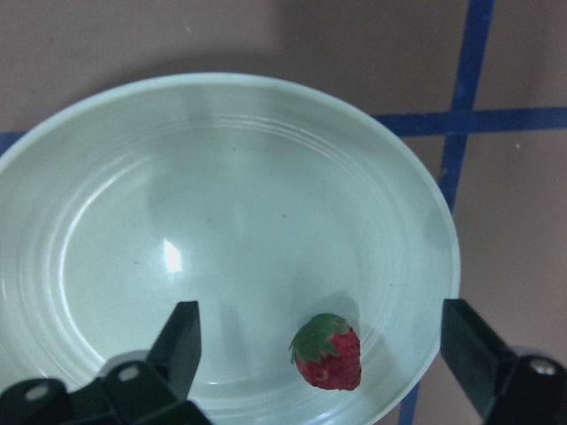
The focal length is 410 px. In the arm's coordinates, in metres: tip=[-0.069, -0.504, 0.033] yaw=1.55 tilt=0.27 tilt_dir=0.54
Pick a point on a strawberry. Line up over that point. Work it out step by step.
Strawberry: at (325, 345)
Going straight down, the gripper lands at: (308, 271)
Gap right in the picture ≈ 0.007 m
Gap up in the picture ≈ -0.032 m
Picture right, in the arm's axes = (cos(yaw), sin(yaw)) = (cos(1.55), sin(1.55)) = (0.021, 1.000)
Picture up, in the arm's axes = (-sin(yaw), cos(yaw)) = (-1.000, 0.021)
Move = gap right × picture right + gap up × picture up = 0.007 × (0.021, 1.000) + (-0.032) × (-1.000, 0.021) = (0.032, 0.006) m
Goal = tip + move = (-0.069, -0.504) + (0.032, 0.006) = (-0.037, -0.498) m
Length of the move = √(0.032² + 0.006²) = 0.033 m
Lined up already (within 0.02 m)? 0.033 ≥ 0.02, so no
